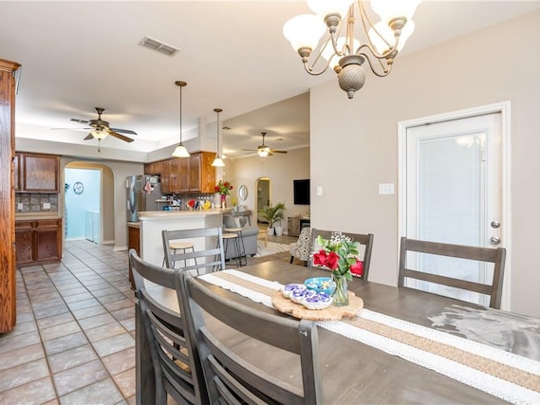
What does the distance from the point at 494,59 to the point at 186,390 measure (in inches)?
126

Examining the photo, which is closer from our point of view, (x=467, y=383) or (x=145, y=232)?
(x=467, y=383)

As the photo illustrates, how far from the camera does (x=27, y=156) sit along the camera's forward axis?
564 centimetres

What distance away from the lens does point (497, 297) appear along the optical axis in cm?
140

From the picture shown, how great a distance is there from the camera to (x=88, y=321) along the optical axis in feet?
9.54

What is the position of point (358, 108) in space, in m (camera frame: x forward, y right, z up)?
(3.29, 1.00, 1.07)

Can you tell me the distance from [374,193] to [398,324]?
2211 millimetres

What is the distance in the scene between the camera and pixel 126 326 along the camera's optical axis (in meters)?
2.79

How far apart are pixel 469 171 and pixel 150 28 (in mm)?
3101

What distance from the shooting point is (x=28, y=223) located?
5.46 metres

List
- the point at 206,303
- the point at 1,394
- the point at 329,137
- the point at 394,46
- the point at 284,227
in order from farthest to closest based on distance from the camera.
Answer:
the point at 284,227
the point at 329,137
the point at 1,394
the point at 394,46
the point at 206,303

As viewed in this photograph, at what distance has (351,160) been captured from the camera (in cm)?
338

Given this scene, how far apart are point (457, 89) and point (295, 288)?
2.46m

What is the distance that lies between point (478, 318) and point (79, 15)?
10.9ft

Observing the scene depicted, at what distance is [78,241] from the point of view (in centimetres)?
849

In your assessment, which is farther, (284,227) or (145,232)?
(284,227)

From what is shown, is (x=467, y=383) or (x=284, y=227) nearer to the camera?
(x=467, y=383)

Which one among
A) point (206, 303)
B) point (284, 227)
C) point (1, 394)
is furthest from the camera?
point (284, 227)

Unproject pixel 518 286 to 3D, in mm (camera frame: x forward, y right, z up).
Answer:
(2331, 1996, -678)

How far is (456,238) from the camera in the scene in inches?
107

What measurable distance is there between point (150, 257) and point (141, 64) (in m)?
2.32

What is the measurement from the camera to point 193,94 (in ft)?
13.5

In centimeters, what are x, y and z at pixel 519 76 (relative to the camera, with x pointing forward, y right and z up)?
(232, 199, 101)
